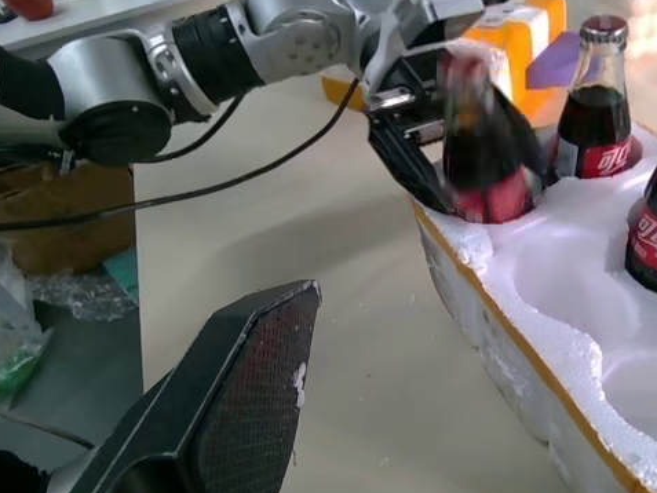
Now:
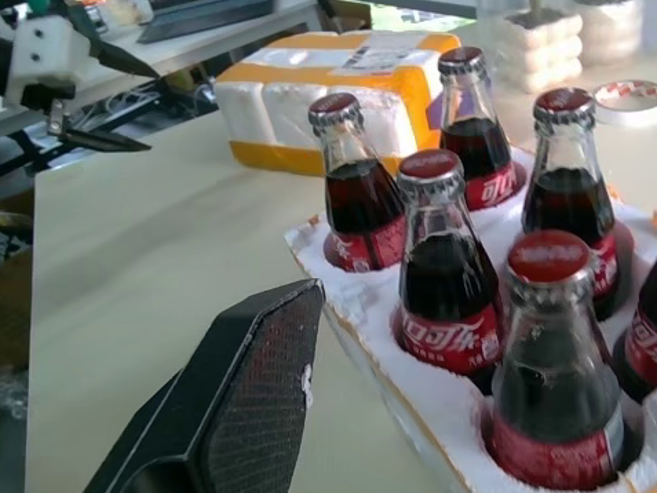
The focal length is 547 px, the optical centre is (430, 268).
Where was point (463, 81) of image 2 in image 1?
[599, 50]
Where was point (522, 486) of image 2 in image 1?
[643, 436]
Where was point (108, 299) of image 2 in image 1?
[205, 218]
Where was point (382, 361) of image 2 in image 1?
[505, 307]
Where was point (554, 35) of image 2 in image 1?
out of view
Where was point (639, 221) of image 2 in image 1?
out of view
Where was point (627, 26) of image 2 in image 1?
out of view
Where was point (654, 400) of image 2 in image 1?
out of view
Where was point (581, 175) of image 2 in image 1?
out of view
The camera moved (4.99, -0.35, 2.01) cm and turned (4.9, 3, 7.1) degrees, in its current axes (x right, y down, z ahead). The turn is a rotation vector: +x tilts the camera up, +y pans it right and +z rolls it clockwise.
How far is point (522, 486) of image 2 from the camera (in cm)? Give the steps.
In image 1: (643, 436)
Lens distortion: small
Without the rotation = (643, 436) rotated by (-4.9, -3, -7.1) degrees = (638, 458)
Disparity in x = 638 - 522 = 116 px
Pixels from centre = 638 - 430 = 208 px
Depth = (focal length · move right - pixels from centre · move ahead) / disparity = (547 · 4.99 - 208 · 2.01) / 116 = (2729.53 - 418.08) / 116 = 2311.45 / 116 = 19.9 cm
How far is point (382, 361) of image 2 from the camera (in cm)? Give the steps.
In image 1: (505, 307)
Lens distortion: small
Without the rotation = (505, 307) rotated by (-4.9, -3, -7.1) degrees = (484, 346)
Disparity in x = 484 - 382 = 102 px
Pixels from centre = 484 - 430 = 54 px
Depth = (focal length · move right - pixels from centre · move ahead) / disparity = (547 · 4.99 - 54 · 2.01) / 102 = (2729.53 - 108.54) / 102 = 2620.99 / 102 = 25.7 cm
